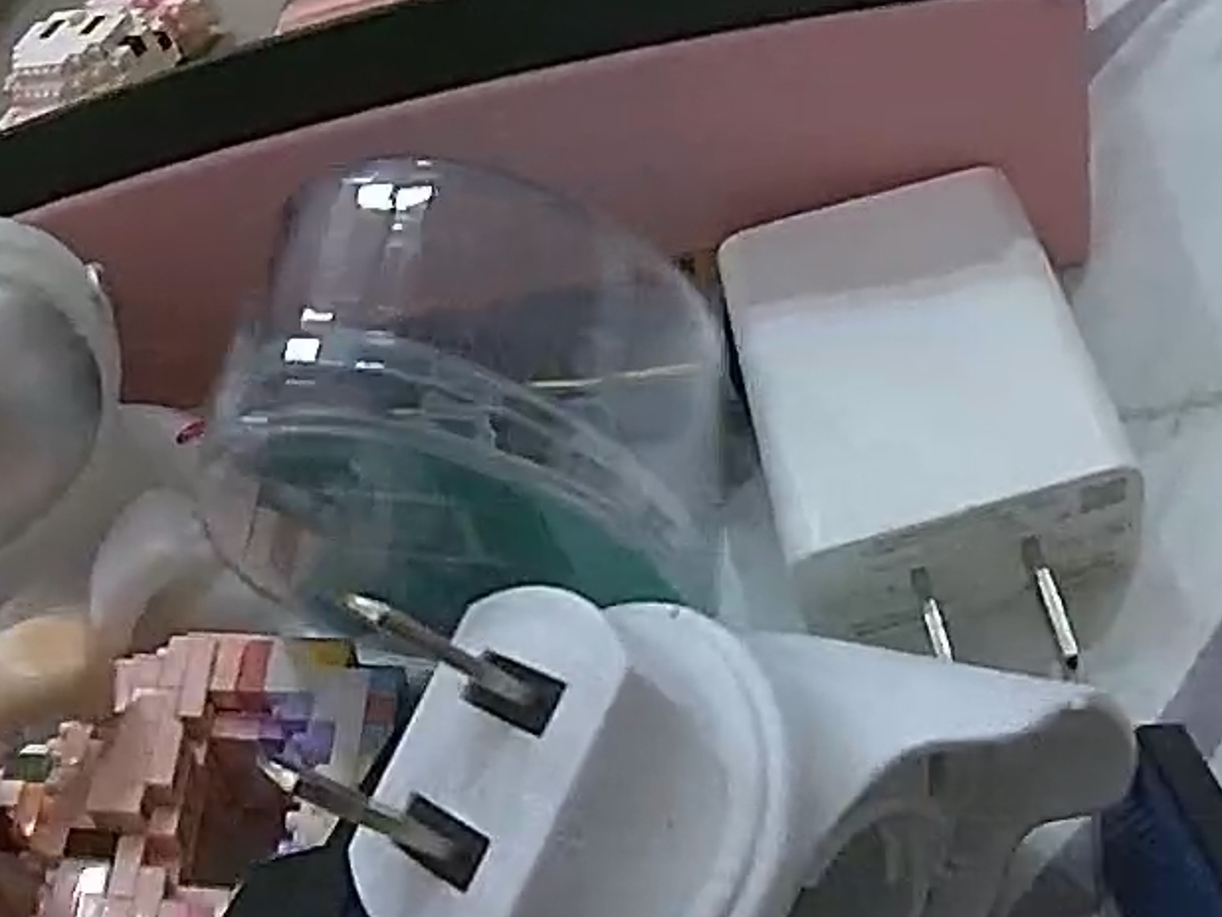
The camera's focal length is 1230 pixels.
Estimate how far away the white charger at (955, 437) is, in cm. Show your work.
Real size ≈ 3.8 cm
Opposite edges: (770, 488), (1108, 396)
Size in the image = √((1108 - 770)² + (488 - 396)²) = 350 px
Depth = focal length · real size / size in the image = 1230 · 3.8 / 350 = 13.4 cm
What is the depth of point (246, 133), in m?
0.14
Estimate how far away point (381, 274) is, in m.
0.11
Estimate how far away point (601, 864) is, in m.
0.08
